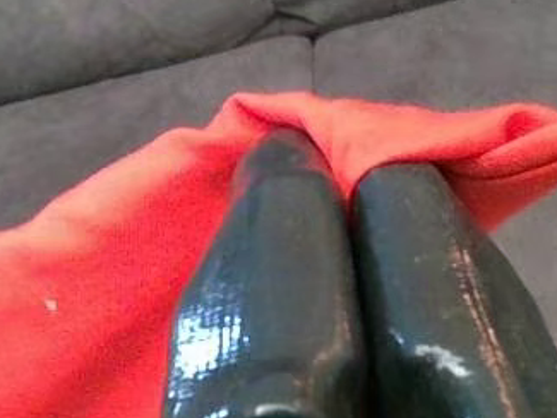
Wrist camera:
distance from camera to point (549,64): 471 mm.
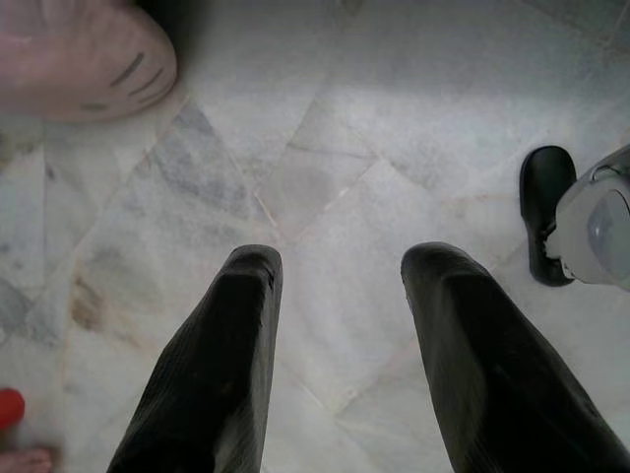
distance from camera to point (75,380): 850 mm.
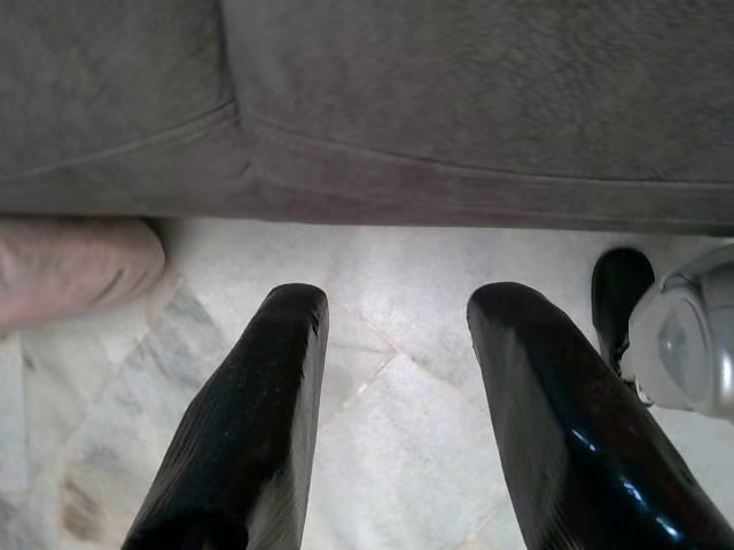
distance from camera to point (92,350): 776 mm.
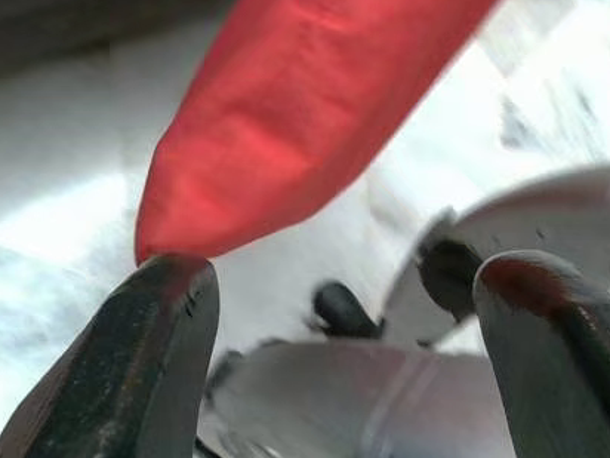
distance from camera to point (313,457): 314 mm.
